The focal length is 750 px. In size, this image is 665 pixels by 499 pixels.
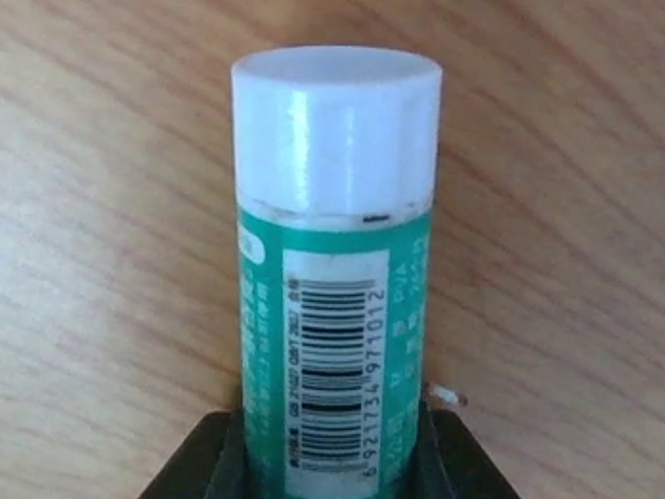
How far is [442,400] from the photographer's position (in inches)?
3.84

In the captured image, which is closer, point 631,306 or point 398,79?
point 398,79

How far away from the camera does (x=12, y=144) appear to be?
8.3 centimetres

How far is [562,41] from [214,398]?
0.197 ft

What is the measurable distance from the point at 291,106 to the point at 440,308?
38 millimetres

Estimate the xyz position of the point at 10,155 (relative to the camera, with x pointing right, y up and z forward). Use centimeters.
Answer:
(-3.7, 1.1, 8.4)

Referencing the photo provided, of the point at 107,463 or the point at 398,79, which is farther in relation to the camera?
the point at 107,463

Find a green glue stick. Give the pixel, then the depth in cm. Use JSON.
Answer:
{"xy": [337, 299], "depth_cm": 7.0}

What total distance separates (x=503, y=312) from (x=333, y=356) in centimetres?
2.9

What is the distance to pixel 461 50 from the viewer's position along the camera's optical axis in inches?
3.12

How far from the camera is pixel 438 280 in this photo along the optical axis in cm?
9.1

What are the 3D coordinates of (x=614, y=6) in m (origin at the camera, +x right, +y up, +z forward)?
(0.030, 0.026, 0.077)

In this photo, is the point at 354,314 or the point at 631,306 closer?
the point at 354,314

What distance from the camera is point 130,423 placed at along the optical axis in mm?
99

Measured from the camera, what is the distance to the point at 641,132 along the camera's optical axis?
0.273 feet

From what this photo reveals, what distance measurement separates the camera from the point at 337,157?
0.07 meters

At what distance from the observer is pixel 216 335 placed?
94 millimetres

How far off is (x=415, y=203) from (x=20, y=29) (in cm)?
4.6
